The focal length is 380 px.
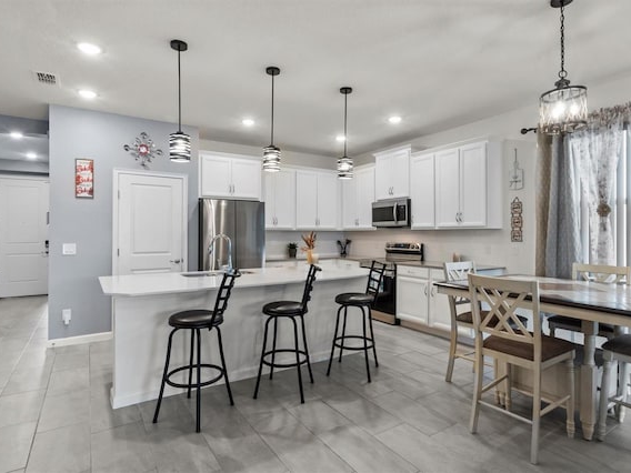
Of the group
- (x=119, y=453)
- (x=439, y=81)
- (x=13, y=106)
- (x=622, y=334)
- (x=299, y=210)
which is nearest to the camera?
(x=119, y=453)

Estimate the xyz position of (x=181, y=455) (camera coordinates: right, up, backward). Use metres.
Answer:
(-0.77, -1.26, -2.15)

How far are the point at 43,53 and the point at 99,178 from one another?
1685 millimetres

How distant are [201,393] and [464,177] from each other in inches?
147

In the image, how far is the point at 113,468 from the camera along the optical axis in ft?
6.67

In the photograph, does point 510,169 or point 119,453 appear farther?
point 510,169

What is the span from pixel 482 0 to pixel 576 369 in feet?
7.97

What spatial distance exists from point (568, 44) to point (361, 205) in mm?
3681

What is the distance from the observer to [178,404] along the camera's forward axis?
279 cm

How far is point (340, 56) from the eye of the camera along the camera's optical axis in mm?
3017

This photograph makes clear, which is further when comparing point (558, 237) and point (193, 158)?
point (193, 158)

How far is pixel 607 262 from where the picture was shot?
350 centimetres

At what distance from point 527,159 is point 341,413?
3383 mm

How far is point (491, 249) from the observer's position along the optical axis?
4.63 m

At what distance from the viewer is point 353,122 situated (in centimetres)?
481

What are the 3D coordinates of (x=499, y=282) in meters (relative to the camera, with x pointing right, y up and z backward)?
(1.12, -0.28, -2.31)

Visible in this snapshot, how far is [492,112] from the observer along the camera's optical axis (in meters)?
4.40

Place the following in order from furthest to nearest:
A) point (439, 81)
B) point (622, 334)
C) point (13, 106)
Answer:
1. point (13, 106)
2. point (439, 81)
3. point (622, 334)

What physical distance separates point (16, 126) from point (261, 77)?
3.34 meters

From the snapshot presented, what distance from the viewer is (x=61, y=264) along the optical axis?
423 centimetres

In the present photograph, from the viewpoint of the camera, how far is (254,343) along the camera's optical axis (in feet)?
11.0

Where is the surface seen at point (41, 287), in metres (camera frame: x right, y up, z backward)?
(-5.41, -1.00, -7.41)

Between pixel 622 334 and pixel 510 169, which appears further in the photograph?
pixel 510 169
